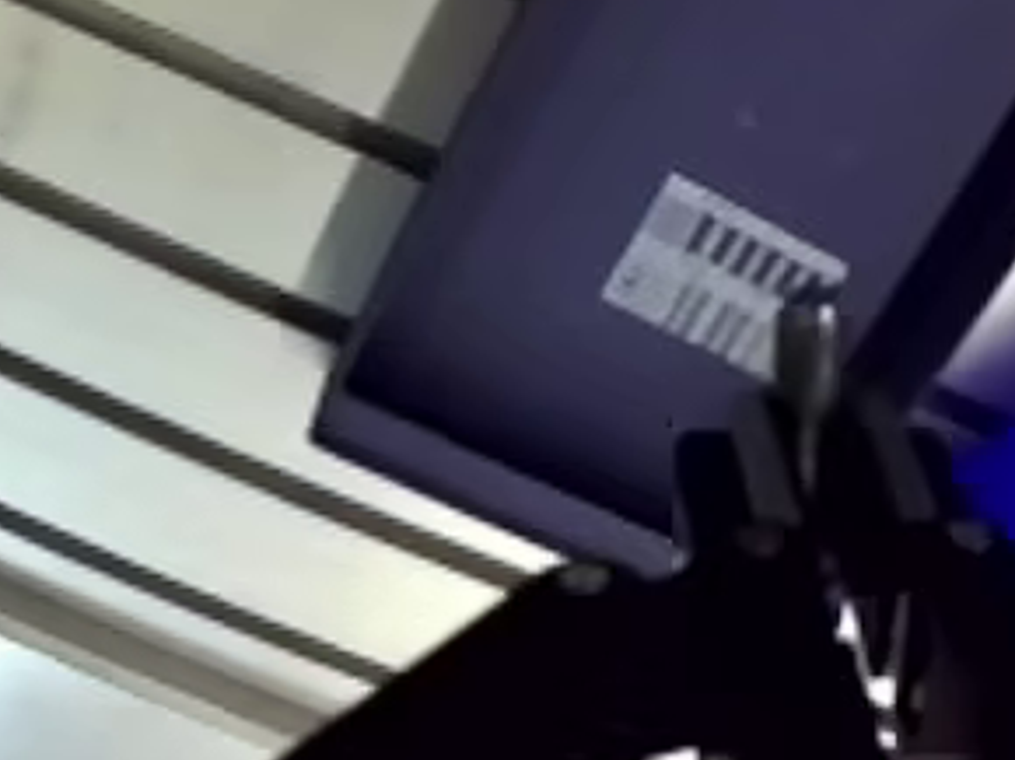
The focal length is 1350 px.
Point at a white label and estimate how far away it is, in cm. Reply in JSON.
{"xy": [708, 271], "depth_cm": 32.3}
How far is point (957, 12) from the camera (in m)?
0.297
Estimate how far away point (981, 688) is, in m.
0.112
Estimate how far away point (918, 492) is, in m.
0.149
